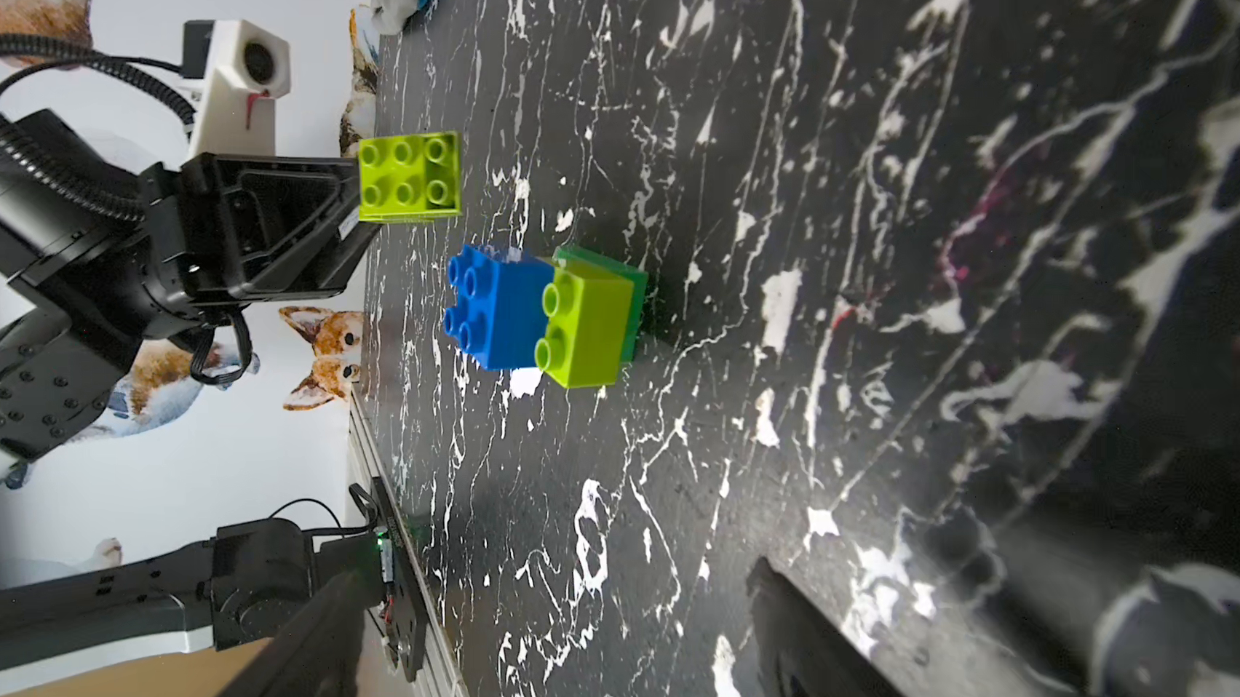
When the blue brick seen at (495, 321) is moved to the lime brick seen at (407, 166), is the motion up or down in the image?

Up.

Does the lime brick seen at (407, 166) span less than 30 mm in width?

No.

